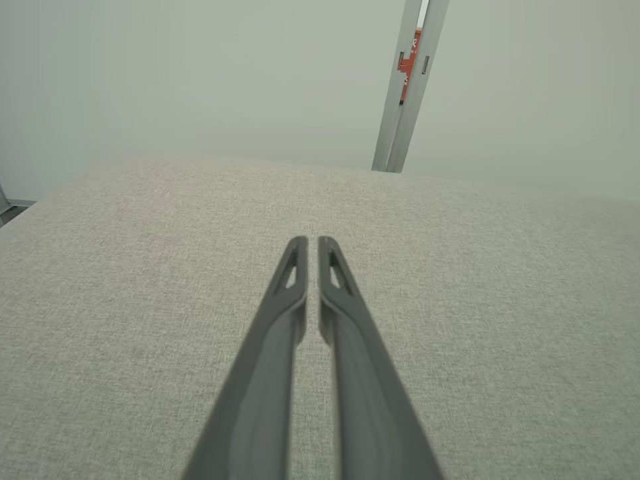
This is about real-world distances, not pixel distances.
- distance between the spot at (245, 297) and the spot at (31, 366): 14 centimetres
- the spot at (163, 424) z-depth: 17 centimetres
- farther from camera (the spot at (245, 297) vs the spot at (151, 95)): the spot at (151, 95)
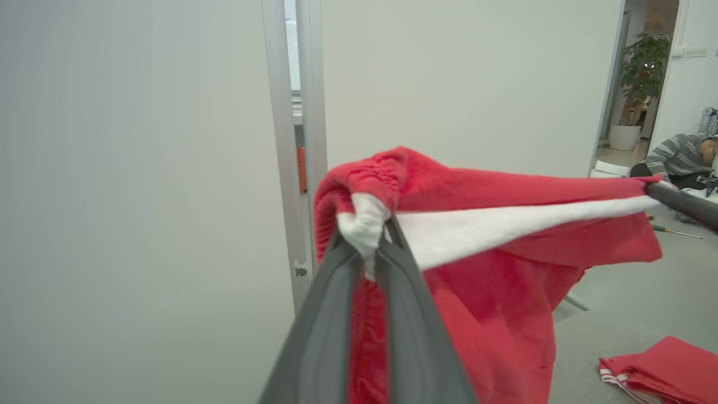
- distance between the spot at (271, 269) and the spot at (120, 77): 35 centimetres
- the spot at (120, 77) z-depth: 33 centimetres
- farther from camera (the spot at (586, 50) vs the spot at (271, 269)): the spot at (586, 50)
